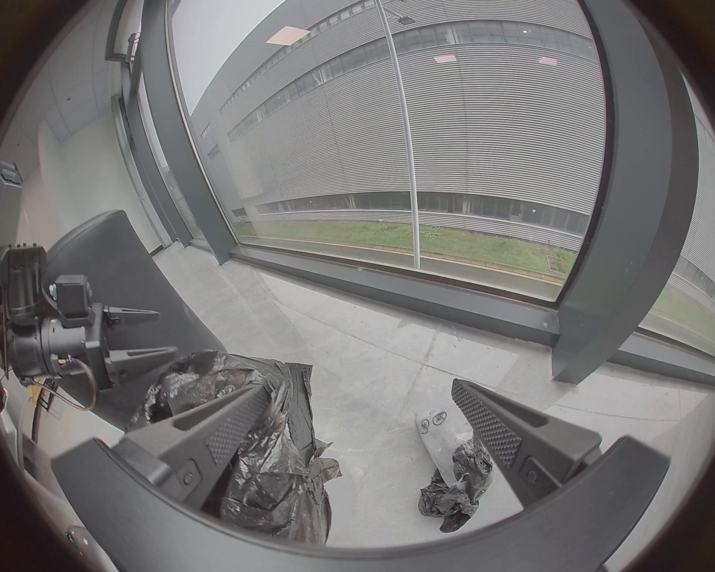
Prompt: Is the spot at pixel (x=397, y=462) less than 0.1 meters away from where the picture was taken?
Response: No.

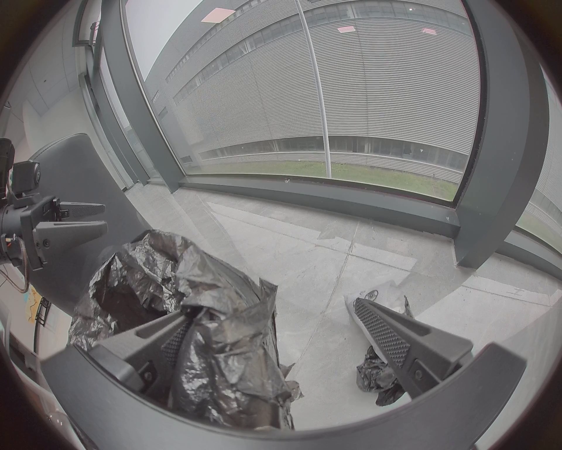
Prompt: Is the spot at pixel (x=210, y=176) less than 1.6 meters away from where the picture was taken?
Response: Yes.

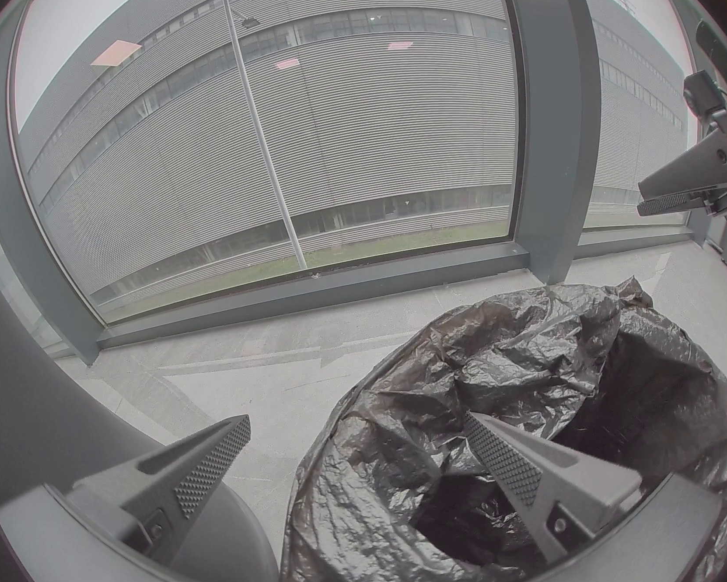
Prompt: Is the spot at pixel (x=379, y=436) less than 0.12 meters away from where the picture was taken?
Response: Yes.

